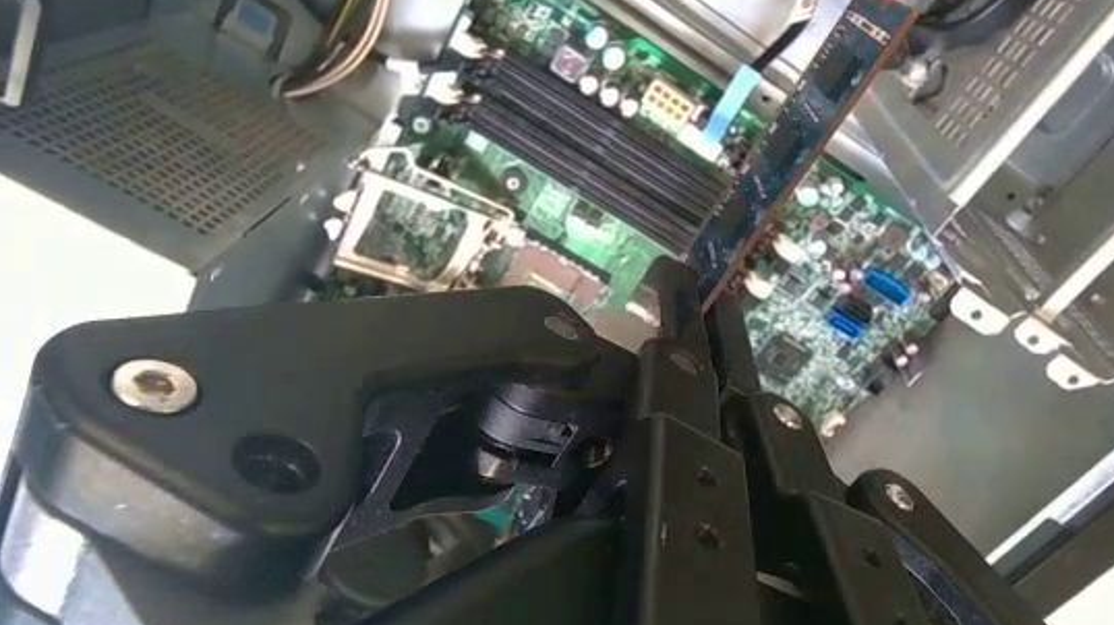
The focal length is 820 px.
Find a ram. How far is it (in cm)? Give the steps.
Position in the image: (796, 141)
Endpoints: (700, 293), (891, 0)
Size in pixels = √((891 − 700)² + (293 − 0)²) = 350 px
Real size ≈ 5.8 cm
Depth = focal length × real size / size in pixels = 820 × 5.8 / 350 = 13.6 cm
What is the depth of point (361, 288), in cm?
37.8
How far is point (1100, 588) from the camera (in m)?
0.239
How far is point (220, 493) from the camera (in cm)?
6.4
